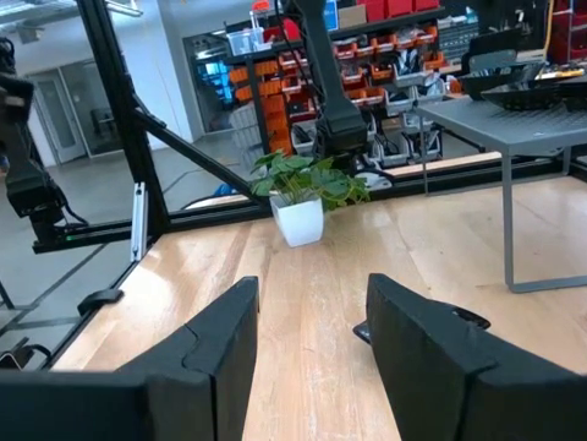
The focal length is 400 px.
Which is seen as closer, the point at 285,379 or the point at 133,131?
the point at 285,379

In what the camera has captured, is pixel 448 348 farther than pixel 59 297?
No

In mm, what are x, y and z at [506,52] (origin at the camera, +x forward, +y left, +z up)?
(1984, -1033, 816)

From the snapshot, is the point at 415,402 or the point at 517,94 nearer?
the point at 415,402

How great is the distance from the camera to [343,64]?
2091mm

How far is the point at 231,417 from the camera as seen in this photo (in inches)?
2.81

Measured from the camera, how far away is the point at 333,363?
13.68 inches

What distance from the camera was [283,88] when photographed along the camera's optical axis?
245.2 cm

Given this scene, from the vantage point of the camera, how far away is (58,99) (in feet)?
13.951

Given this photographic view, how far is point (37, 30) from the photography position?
13.390 feet

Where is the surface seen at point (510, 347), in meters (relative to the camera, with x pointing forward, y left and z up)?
(0.067, -0.036, -0.021)

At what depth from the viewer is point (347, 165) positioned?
2.308 feet

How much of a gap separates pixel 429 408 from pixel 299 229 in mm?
495

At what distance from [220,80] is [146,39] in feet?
3.128

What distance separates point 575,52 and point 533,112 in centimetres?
388.0

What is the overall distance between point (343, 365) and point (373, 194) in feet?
1.319

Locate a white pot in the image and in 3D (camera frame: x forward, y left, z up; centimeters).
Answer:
(302,221), at (56.2, -1.2, -0.1)

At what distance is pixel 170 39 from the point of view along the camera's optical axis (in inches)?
171.83
